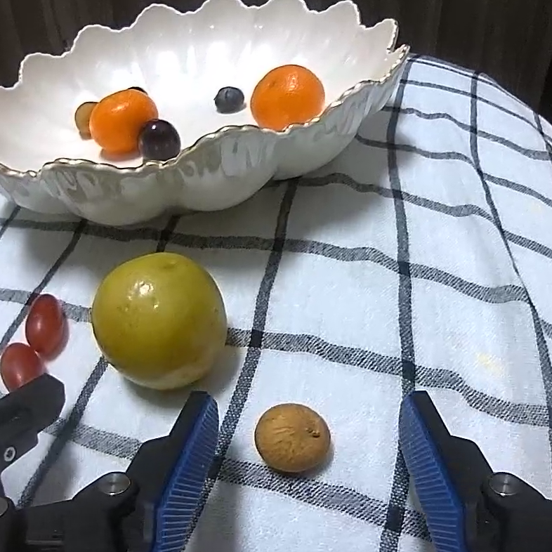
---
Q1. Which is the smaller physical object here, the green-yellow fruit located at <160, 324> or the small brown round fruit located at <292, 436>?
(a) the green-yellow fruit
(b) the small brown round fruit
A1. b

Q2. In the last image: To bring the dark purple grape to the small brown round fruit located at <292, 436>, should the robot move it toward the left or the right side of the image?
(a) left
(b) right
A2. b

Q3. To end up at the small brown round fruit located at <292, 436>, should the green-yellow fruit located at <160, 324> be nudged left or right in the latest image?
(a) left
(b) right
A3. b

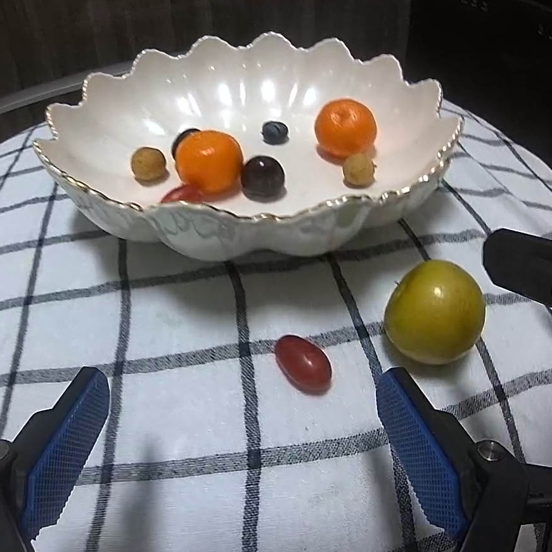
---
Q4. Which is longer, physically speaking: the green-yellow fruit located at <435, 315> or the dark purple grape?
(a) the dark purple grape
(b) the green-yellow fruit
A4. b

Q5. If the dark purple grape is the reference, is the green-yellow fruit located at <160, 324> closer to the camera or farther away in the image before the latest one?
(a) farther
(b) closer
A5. b

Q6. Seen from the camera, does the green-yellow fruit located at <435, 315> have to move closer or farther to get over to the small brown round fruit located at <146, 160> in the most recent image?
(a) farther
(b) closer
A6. a

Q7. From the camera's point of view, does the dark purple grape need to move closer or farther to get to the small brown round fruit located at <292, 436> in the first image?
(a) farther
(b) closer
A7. b

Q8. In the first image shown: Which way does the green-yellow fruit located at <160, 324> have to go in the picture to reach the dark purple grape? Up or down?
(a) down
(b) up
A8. b

